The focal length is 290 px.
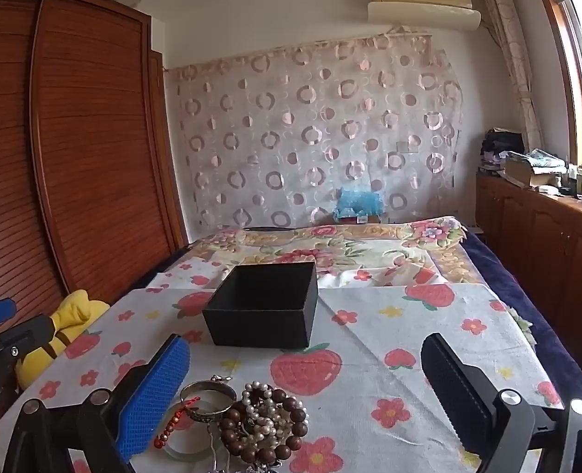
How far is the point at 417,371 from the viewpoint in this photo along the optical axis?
9.97 inches

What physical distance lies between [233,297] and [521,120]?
86.79 inches

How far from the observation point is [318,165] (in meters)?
2.151

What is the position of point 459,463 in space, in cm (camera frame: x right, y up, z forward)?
(13.2, -17.9, 14.1)

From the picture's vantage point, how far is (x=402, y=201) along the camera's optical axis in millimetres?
2082

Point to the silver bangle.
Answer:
[208,398]

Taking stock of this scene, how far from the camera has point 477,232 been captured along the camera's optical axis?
1.875m

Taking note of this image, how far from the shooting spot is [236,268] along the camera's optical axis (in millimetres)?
440

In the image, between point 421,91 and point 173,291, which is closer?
point 173,291

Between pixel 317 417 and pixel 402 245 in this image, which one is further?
pixel 402 245

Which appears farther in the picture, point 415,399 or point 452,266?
point 452,266

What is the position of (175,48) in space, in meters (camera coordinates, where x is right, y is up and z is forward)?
(-1.060, 1.713, 2.011)

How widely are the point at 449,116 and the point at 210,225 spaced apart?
2171 millimetres

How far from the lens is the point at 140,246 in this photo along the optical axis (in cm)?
121.6

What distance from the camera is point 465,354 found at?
256 mm

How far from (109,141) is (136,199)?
31.5 cm

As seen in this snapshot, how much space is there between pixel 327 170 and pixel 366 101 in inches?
24.65

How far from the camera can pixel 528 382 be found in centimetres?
18.7
